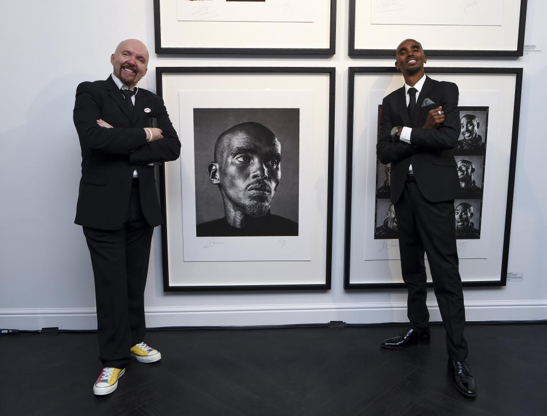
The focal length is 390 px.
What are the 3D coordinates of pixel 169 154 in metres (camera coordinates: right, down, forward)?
(-0.64, -0.33, 2.41)

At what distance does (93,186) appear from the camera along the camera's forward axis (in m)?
2.24

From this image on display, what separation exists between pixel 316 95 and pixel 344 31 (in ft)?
1.62

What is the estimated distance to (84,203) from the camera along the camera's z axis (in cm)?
224

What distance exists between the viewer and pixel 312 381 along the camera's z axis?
2.37 metres

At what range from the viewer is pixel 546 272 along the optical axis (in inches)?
124

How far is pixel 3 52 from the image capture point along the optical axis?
2.77m

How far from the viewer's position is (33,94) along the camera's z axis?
9.25 ft

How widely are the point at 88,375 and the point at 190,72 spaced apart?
2.13 metres

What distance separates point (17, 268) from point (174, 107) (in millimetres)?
1716

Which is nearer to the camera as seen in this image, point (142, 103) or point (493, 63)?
point (142, 103)

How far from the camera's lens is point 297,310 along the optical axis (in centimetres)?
308

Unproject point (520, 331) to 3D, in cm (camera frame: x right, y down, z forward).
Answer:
(191, 95, 301)

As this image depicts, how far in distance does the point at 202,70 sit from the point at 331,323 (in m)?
2.15

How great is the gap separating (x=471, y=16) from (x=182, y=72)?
7.00 feet

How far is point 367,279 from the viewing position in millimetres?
3080

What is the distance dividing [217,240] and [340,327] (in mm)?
1183

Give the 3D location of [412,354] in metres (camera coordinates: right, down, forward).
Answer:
(0.94, 0.99, 2.65)

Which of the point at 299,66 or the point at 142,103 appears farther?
the point at 299,66

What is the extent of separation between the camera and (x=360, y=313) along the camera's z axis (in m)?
3.11

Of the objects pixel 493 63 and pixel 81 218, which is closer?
pixel 81 218
